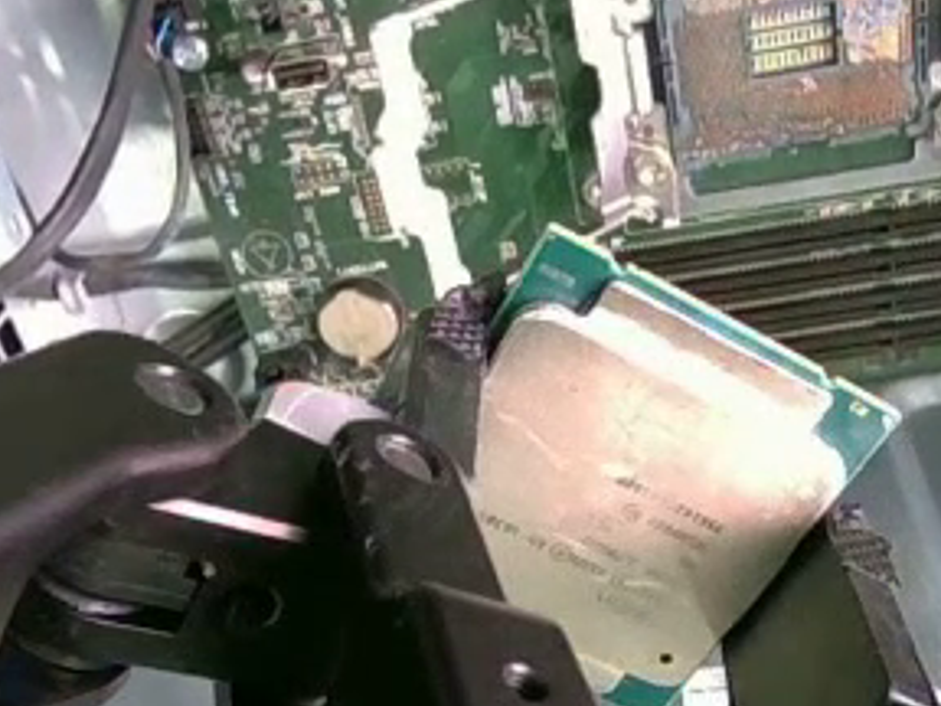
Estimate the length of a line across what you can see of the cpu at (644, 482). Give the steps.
Physical span ≈ 4.2 cm
Opposite edges: (481, 373), (777, 571)
Span in the image = √((777 - 481)² + (571 - 373)²) = 356 px
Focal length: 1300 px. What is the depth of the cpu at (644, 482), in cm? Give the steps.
Depth = focal length · physical span / span in the image = 1300 · 4.2 / 356 = 15.3 cm
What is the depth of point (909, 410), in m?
0.335
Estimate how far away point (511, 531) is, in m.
0.152
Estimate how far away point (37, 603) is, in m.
0.101
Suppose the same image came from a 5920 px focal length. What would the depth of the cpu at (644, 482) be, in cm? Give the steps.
Depth = focal length · physical span / span in the image = 5920 · 4.2 / 356 = 69.8 cm
